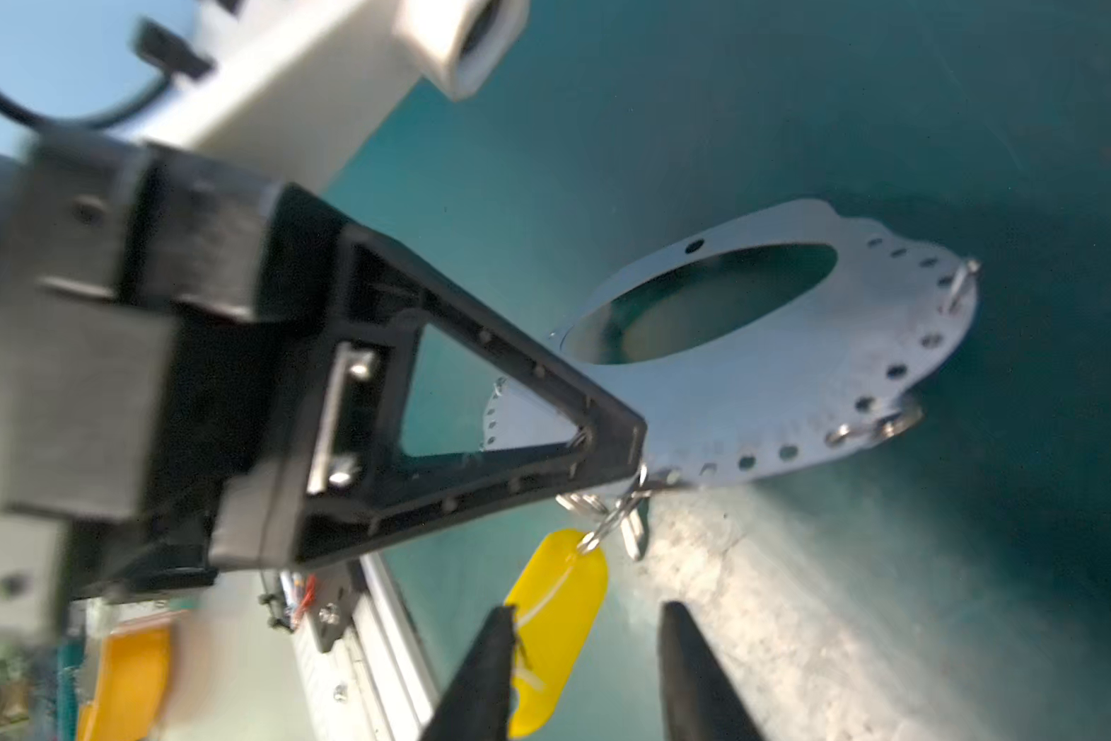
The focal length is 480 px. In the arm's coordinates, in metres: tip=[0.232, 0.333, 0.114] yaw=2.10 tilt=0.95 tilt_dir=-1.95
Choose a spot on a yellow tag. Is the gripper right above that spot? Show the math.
Yellow tag: at (556, 595)
Where the gripper would land: (762, 555)
Error right in the picture ≈ -0.026 m
Error up in the picture ≈ -0.002 m
Picture right, in the arm's axes = (cos(yaw), sin(yaw)) = (cos(2.10), sin(2.10)) = (-0.505, 0.863)
Picture up, in the arm's axes = (-sin(yaw), cos(yaw)) = (-0.863, -0.505)
Move = error right × picture right + error up × picture up = -0.026 × (-0.505, 0.863) + (-0.002) × (-0.863, -0.505) = (0.015, -0.021) m
New position = tip + move = (0.232, 0.333) + (0.015, -0.021) = (0.247, 0.312) m
Length of the move = √(0.015² + (-0.021)²) = 0.026 m
Lined up (within 0.02 m)? 0.026 ≥ 0.02, so no
